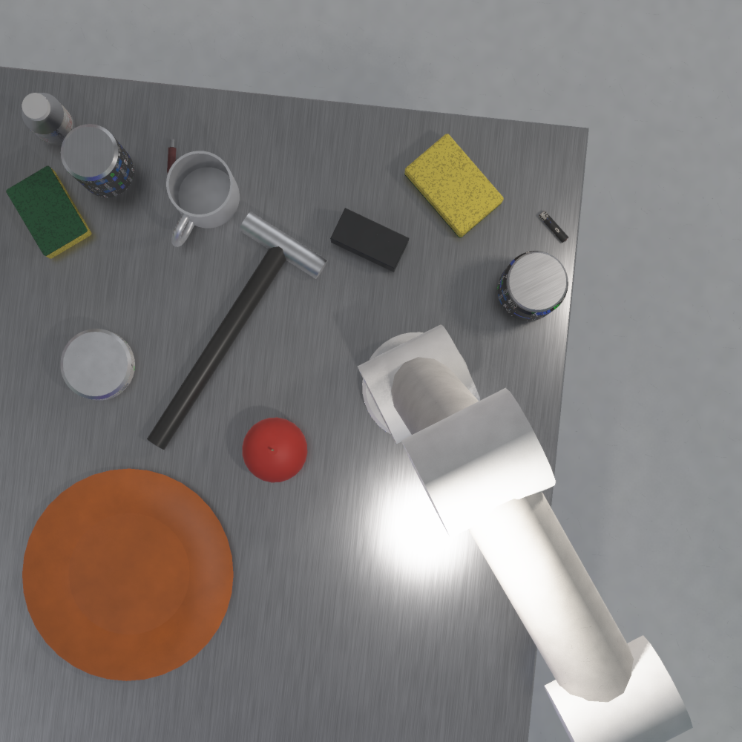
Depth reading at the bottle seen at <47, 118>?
roughly 1.72 m
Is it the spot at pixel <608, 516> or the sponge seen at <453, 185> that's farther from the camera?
the spot at pixel <608, 516>
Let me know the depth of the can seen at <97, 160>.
roughly 1.69 m
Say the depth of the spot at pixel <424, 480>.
roughly 1.31 m
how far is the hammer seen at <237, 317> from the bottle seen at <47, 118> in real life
roughly 0.32 m
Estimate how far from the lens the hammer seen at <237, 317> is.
roughly 1.78 m
